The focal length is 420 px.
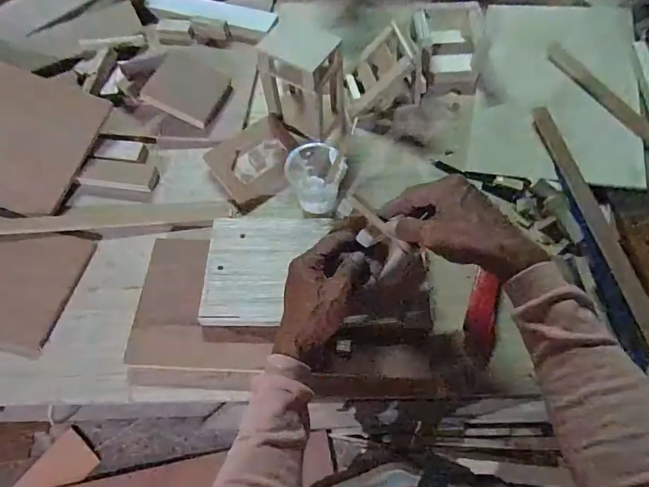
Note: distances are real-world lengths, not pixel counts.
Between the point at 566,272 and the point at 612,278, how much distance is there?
0.192 feet

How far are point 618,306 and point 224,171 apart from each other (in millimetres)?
535

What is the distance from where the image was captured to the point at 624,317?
1.608ft

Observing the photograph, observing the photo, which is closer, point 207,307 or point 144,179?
point 207,307

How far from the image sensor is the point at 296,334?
1.268ft

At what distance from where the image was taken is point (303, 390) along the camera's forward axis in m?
0.38

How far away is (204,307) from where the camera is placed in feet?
1.59

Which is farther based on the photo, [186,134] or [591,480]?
[186,134]

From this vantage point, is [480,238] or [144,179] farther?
[144,179]

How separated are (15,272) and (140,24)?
1.564 feet

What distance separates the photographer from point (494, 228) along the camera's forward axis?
1.138ft

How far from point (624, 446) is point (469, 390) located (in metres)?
0.21

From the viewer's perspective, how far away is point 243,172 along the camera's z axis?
0.60 m

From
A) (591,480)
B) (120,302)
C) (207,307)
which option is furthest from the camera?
(120,302)

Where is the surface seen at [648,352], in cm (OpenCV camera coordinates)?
(36.6, 12.3, 47.1)

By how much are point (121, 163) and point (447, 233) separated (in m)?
0.49

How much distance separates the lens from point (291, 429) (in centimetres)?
35.5

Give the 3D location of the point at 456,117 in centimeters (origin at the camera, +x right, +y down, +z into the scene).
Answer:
(20.6, -19.7, 65.3)

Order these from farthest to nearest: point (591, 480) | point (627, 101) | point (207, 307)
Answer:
1. point (627, 101)
2. point (207, 307)
3. point (591, 480)

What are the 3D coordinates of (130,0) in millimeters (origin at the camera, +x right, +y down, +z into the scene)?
(-356, -446, 766)

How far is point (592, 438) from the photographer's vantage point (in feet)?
0.94

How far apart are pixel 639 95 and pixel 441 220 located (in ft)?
1.52

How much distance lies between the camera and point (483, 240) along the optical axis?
1.120 feet
